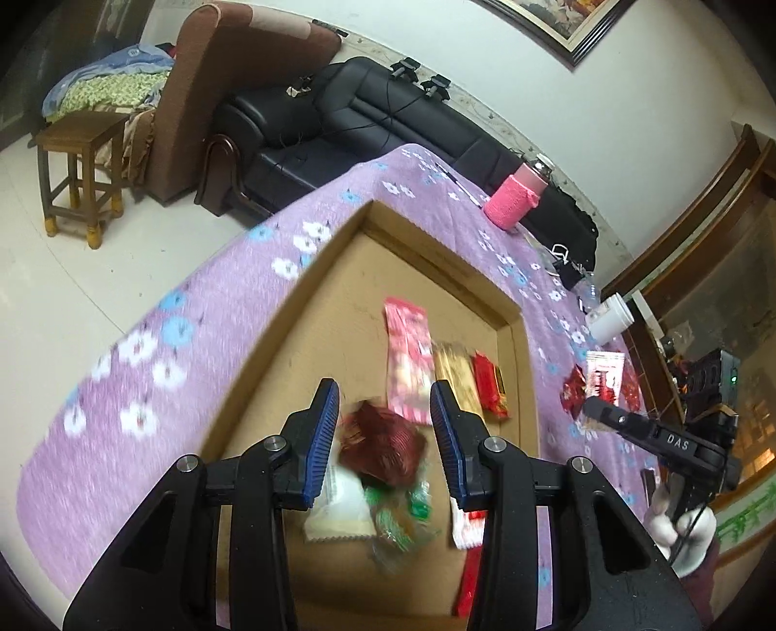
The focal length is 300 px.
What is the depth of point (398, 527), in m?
0.13
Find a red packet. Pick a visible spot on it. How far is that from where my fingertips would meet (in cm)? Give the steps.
Where the fingertips would meet: pixel (383, 395), depth: about 13.1 cm
Red packet: pixel (411, 358), depth: about 19.5 cm
Forward = object depth - fingertip depth = 19.5 - 13.1 = 6.4 cm
Right of the fingertips: about 1.8 cm
Down from the fingertips: about -0.8 cm
Distance = sqrt(forward^2 + right^2 + down^2) = sqrt(6.4^2 + 1.8^2 + (-0.8)^2) = 6.7 cm
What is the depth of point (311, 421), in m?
0.09
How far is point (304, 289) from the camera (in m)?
0.18
